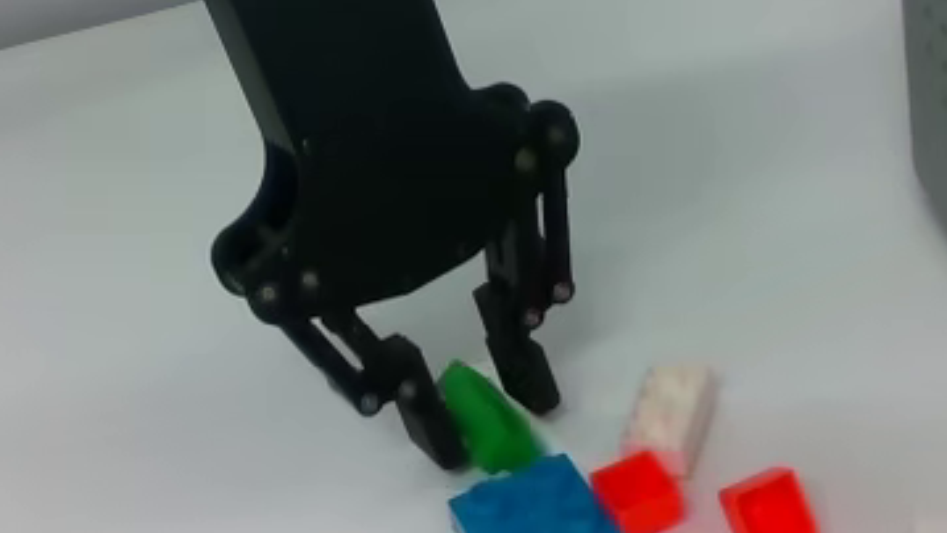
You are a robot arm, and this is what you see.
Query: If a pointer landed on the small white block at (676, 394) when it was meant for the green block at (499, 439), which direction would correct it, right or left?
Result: Left.
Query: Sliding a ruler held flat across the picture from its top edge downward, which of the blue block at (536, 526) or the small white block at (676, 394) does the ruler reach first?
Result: The small white block.
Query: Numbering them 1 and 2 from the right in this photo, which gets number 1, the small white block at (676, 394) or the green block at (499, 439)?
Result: The small white block.
